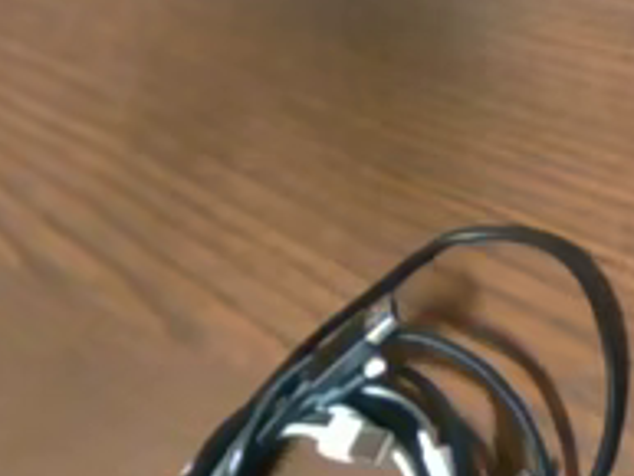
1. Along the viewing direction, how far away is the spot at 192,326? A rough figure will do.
It's 44 centimetres away.
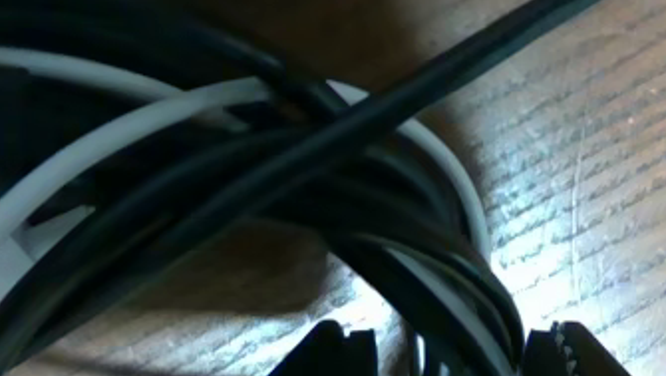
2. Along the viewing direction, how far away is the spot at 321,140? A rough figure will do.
It's 8 centimetres away.
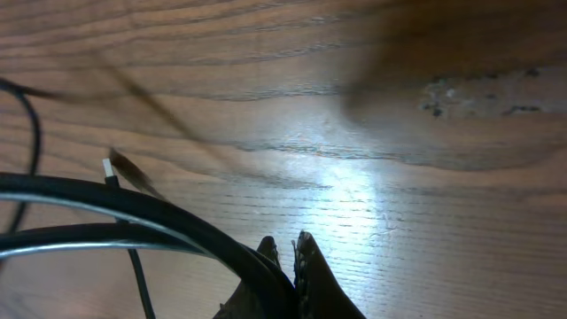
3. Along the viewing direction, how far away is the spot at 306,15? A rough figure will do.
It's 11 centimetres away.
